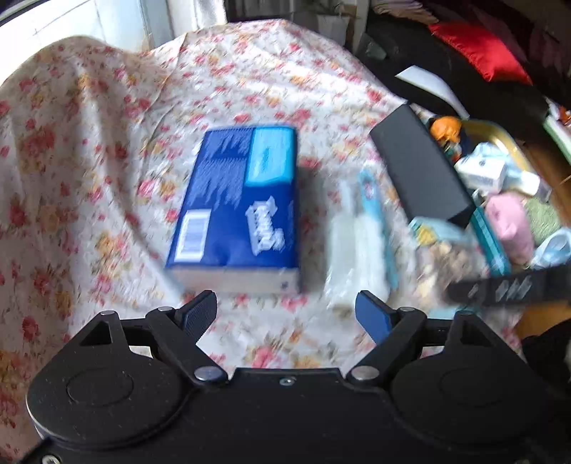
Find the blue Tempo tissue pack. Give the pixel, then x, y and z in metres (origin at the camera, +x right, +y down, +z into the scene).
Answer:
(239, 207), at (-0.034, -0.018, 0.186)

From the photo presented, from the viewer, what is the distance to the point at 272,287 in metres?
0.191

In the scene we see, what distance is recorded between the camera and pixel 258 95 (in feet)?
1.197

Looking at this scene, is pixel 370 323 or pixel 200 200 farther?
pixel 200 200

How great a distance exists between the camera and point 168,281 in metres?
0.209

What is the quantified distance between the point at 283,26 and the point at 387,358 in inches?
26.24

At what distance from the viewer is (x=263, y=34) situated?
454mm

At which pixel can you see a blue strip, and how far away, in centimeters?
(373,201), 24.4 centimeters

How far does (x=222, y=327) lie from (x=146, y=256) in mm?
97

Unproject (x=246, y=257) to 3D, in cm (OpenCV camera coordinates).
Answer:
(-2.6, 1.6, 16.7)

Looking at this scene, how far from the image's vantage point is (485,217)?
24.9cm

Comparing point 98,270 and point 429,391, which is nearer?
point 429,391

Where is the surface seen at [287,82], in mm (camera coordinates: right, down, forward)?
(1, -242, 385)

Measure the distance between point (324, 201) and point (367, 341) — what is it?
137 mm

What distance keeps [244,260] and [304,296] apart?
0.069 meters

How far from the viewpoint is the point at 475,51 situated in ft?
2.158

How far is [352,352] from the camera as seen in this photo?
0.604 ft

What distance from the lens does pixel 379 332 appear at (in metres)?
0.101

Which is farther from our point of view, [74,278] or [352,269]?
[74,278]
